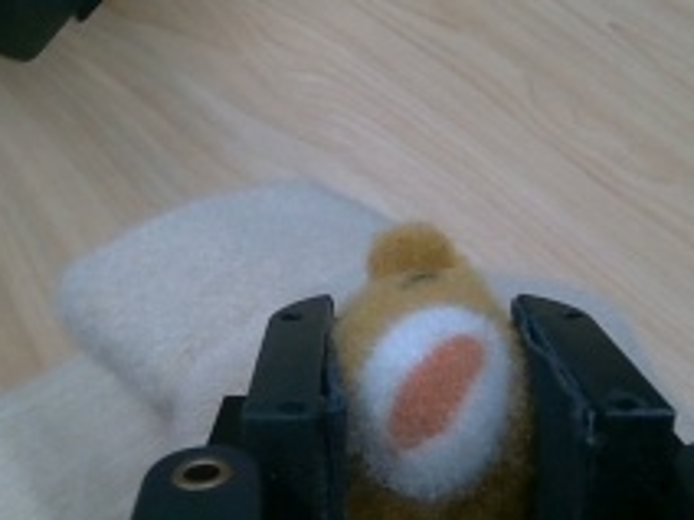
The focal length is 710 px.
What distance separates the spot at (99, 119) from the camera? Measure in cm. Answer in a sentence.
It's about 29.3 cm away.

Is the spot at (590, 103) further away from the camera than the spot at (397, 240)?
Yes.

Check if the spot at (397, 89) is closer to camera than the spot at (286, 475).
No.

So is the spot at (482, 410) further from the camera than 20 cm, would you say?
No.

Report the depth value at the spot at (662, 305). Measure in cm. Answer in a sentence.
The depth is 24.2 cm.

